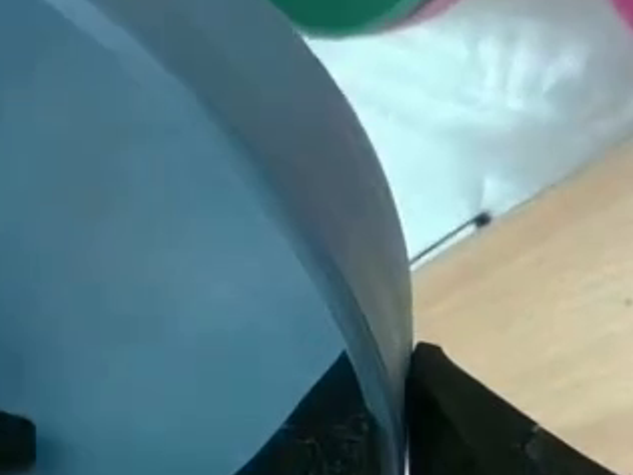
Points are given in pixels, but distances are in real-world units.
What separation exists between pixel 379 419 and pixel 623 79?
0.31 meters

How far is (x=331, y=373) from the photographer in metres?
0.09

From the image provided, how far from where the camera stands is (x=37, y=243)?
14.7cm

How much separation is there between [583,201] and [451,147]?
0.20 meters

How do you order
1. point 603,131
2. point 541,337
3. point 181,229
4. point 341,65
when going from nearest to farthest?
1. point 181,229
2. point 541,337
3. point 603,131
4. point 341,65

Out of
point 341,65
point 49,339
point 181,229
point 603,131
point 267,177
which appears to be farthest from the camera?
point 341,65

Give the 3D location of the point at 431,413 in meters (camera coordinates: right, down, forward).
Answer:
(0.015, 0.022, 0.081)

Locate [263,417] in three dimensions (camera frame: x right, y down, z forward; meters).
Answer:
(-0.011, 0.038, 0.134)

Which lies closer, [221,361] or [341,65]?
[221,361]

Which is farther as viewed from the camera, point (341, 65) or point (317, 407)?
point (341, 65)

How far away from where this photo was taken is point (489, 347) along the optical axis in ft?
0.83

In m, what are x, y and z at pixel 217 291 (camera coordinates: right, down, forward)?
(-0.020, 0.011, 0.132)

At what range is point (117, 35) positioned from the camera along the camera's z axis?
64 millimetres

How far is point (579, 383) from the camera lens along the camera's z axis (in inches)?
9.04

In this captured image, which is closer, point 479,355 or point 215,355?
point 215,355

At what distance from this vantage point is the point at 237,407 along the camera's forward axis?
0.14 m

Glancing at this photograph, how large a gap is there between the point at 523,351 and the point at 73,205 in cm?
17.3

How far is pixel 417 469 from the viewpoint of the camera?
86 millimetres

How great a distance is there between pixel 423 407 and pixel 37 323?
0.11 m

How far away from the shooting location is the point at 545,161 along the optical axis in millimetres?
368

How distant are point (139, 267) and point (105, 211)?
1.4cm

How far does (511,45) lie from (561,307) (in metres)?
0.19

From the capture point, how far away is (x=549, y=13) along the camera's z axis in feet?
1.11
